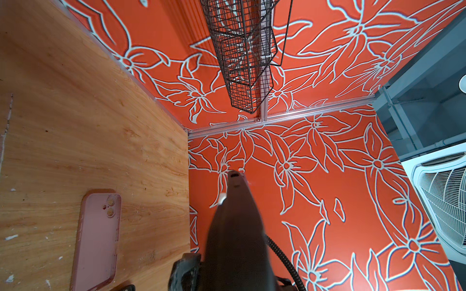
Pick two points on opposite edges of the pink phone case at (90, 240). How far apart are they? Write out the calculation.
True size: about 7.6 cm
Endpoints: (76, 239), (116, 244)
Apparent size = sqrt((116 - 76)^2 + (244 - 239)^2) = 40 px
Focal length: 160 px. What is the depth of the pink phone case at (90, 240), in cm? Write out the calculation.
Depth = focal length * true size / apparent size = 160 * 7.6 / 40 = 30.4 cm
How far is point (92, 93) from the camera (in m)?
0.334
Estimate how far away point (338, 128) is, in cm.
79.2
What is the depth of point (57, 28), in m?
0.288
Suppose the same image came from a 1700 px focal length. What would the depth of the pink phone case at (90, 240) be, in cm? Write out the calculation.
Depth = focal length * true size / apparent size = 1700 * 7.6 / 40 = 323.0 cm
